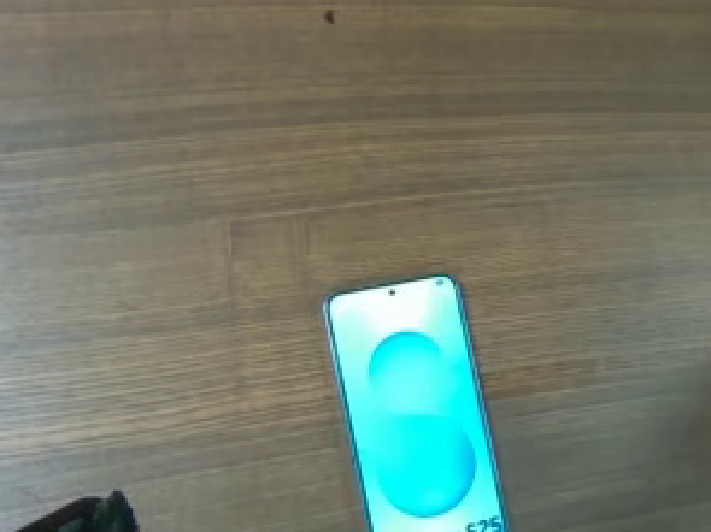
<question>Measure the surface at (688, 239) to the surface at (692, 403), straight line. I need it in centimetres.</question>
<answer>I'd say 9.8 cm.</answer>
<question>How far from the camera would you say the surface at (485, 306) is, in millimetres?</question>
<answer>Somewhere near 419 mm.</answer>
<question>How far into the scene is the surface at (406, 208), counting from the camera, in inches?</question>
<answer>Looks like 16.5 in.</answer>
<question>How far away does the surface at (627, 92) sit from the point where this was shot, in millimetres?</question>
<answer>The surface at (627, 92) sits about 450 mm away.</answer>
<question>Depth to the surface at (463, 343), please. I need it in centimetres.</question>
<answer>40.7 cm from the camera.</answer>
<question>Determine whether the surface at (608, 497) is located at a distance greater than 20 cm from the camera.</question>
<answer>yep</answer>
